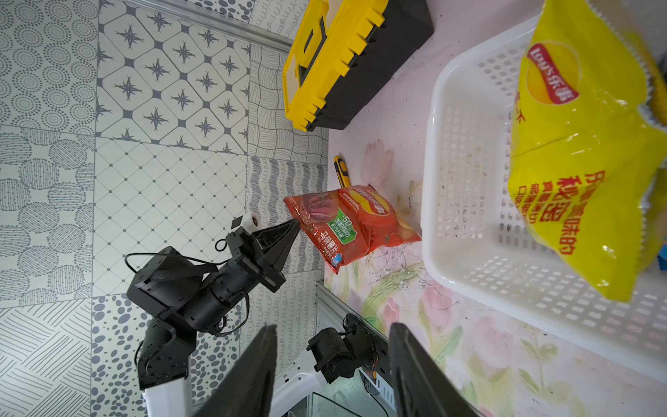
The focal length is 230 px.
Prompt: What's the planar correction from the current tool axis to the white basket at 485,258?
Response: right: 21.0 cm, then down: 11.8 cm

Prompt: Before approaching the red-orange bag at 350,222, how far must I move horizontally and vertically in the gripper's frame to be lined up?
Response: right: 3.1 cm, then down: 11.0 cm

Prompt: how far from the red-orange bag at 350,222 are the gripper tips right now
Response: 29.5 cm

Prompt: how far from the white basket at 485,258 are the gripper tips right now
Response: 31.0 cm

